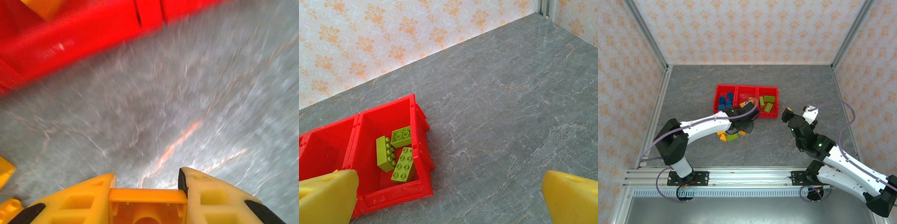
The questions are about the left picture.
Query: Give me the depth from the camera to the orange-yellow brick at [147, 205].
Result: about 70 millimetres
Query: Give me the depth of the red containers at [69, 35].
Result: about 116 millimetres
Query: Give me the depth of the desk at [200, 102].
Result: about 161 millimetres
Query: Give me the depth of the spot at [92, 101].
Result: about 161 millimetres
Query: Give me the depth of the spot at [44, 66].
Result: about 125 millimetres
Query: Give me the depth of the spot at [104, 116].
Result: about 162 millimetres
